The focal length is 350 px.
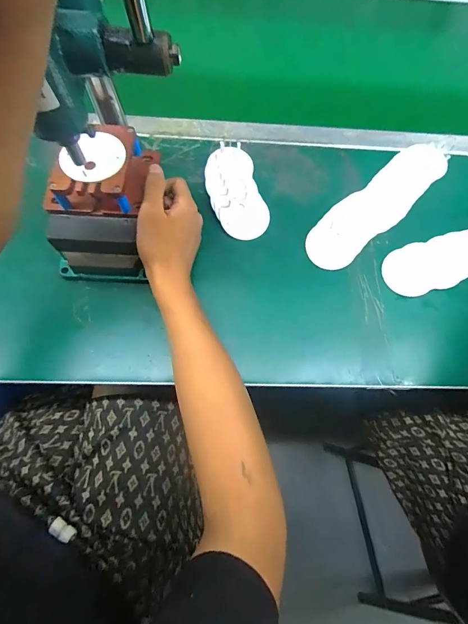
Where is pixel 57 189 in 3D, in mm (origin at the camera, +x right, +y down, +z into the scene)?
(-170, -123, 338)

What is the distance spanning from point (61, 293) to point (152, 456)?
0.225m

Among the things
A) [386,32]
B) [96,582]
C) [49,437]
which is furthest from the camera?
[386,32]

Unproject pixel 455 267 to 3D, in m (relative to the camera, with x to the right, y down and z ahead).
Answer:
(0.283, -0.060, 0.423)

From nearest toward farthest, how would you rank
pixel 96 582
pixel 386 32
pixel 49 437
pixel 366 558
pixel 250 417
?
pixel 250 417
pixel 96 582
pixel 49 437
pixel 386 32
pixel 366 558

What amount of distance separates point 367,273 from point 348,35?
1.631 feet

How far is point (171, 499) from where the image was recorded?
1.480 feet

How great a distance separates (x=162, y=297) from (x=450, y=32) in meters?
0.769

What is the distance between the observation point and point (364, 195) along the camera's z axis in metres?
0.449

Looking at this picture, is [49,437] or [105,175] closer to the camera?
[105,175]

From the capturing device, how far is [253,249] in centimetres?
44.2

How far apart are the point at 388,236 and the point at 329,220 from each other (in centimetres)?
8.1

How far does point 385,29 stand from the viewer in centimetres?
59.5

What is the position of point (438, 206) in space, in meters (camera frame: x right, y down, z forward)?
(0.284, -0.149, 0.453)

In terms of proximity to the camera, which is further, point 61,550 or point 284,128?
point 284,128

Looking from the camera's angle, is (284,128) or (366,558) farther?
(366,558)

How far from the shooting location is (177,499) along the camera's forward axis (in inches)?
17.93

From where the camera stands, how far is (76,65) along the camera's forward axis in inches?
9.13

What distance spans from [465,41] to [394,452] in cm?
77.8

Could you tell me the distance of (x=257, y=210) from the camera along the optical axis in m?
0.444

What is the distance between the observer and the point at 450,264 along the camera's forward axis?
424 mm

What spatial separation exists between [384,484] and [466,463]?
50.5cm

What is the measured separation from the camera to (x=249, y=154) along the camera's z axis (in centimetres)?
47.9
